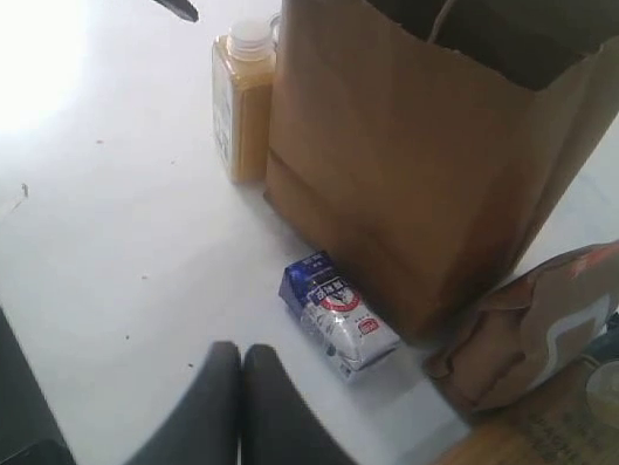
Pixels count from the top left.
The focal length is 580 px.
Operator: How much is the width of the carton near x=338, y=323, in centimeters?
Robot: Approximately 5.2 centimeters.
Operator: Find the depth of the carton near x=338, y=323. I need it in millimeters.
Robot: Maybe 457 millimeters.
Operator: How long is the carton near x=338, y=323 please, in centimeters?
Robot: Probably 10.6 centimeters.
